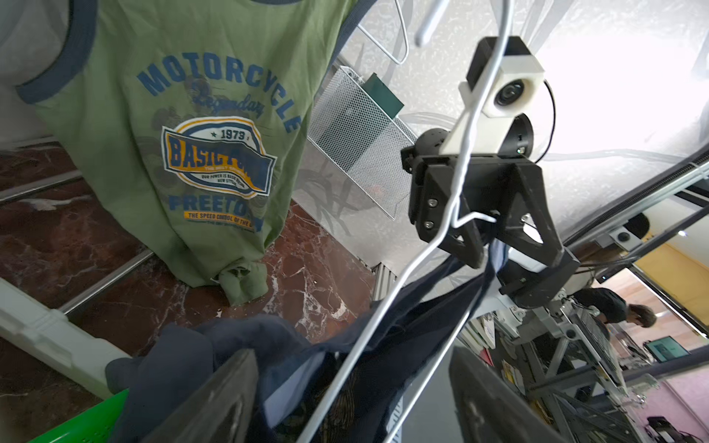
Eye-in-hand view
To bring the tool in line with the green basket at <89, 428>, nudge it left.
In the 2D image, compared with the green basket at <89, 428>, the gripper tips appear higher.
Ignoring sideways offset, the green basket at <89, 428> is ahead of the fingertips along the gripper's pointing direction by 6 cm.
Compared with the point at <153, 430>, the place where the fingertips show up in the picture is higher.
